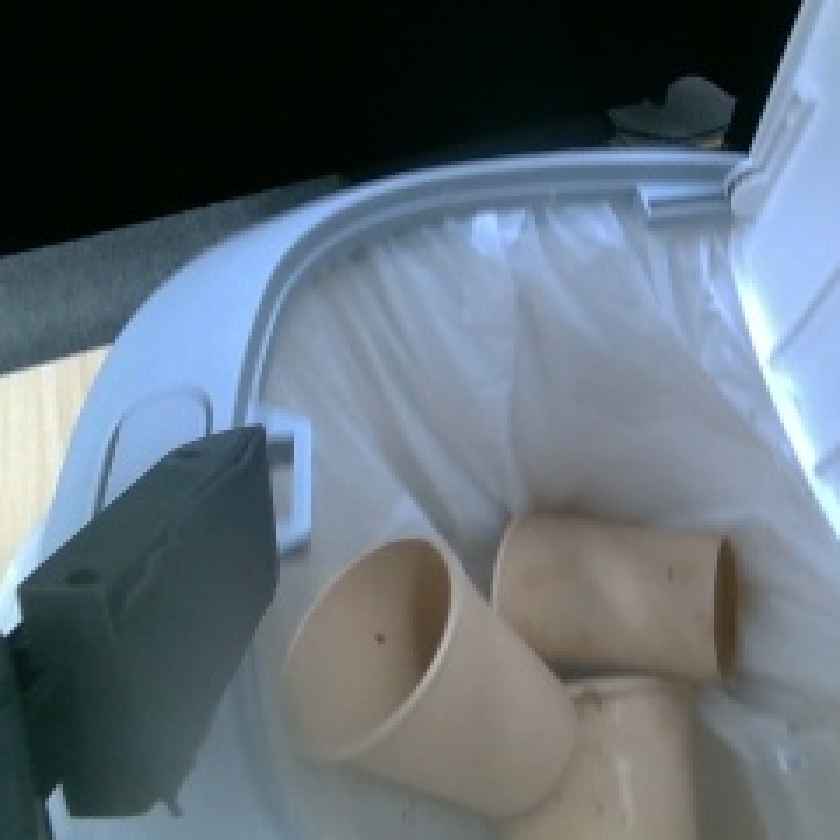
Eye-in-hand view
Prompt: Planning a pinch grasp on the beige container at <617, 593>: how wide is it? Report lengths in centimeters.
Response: 5.3 centimeters

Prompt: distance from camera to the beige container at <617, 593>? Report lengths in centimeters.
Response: 28.3 centimeters

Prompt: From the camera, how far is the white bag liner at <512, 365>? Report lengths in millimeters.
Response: 249 millimeters

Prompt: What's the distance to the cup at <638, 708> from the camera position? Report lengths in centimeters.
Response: 27.5 centimeters

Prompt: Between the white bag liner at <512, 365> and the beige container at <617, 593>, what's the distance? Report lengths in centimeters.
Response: 9.7 centimeters

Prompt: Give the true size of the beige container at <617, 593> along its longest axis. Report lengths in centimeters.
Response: 9.2 centimeters

